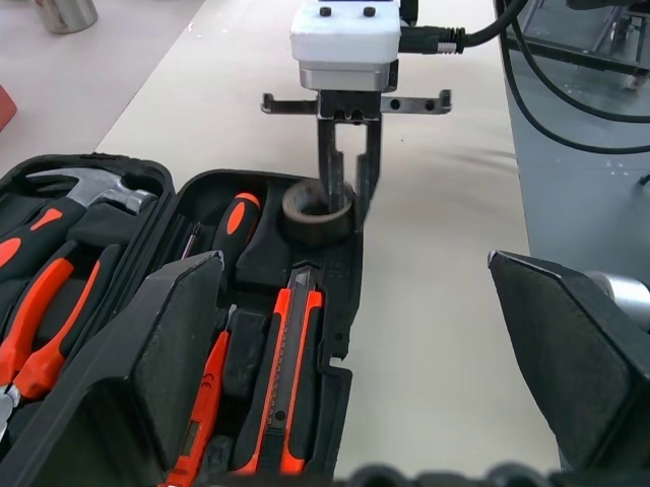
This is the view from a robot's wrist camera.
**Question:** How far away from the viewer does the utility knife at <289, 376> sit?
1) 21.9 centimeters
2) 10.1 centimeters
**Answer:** 1)

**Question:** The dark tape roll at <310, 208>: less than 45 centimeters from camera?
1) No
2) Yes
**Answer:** 2)

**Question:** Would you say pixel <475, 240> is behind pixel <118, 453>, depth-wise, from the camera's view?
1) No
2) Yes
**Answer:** 2)

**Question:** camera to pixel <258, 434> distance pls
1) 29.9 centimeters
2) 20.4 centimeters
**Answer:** 2)

